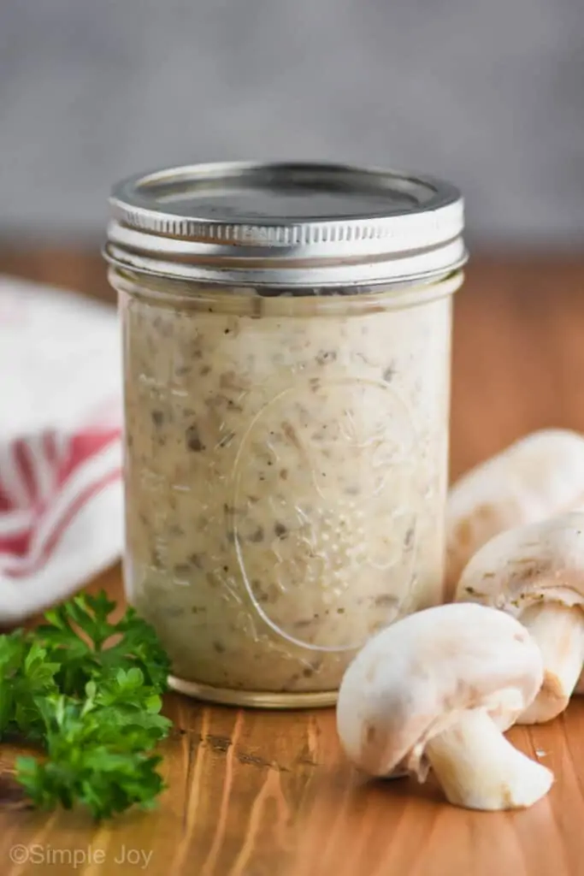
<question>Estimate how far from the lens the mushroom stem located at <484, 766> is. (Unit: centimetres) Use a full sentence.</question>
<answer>The depth of the mushroom stem located at <484, 766> is 41.0 centimetres.</answer>
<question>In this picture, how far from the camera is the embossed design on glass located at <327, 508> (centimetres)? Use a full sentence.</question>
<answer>The distance from the camera to the embossed design on glass located at <327, 508> is 44.2 centimetres.</answer>
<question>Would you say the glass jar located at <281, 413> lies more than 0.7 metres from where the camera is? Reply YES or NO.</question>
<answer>NO</answer>
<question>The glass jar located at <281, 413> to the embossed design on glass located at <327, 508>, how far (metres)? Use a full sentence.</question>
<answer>The 3D distance between the glass jar located at <281, 413> and the embossed design on glass located at <327, 508> comes to 0.022 metres.</answer>
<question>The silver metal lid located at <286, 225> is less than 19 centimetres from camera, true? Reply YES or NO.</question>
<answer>NO</answer>
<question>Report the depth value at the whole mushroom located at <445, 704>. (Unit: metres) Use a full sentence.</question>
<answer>The z-distance from the camera to the whole mushroom located at <445, 704> is 0.402 metres.</answer>
